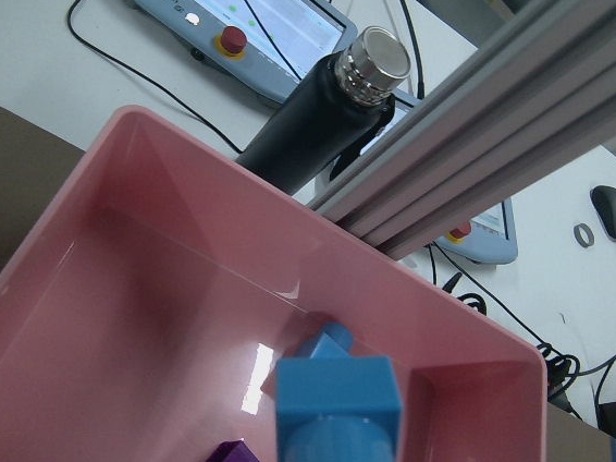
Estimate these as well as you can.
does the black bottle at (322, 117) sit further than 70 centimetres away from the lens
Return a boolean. False
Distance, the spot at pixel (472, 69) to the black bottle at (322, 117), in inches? The distance is about 8.1 inches.
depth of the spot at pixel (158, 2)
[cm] It's 56.5 centimetres away.
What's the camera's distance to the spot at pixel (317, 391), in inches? Its depth is about 5.7 inches.
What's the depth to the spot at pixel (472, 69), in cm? It's 22.9 centimetres away.
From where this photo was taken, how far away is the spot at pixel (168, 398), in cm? 31.4 centimetres, roughly.
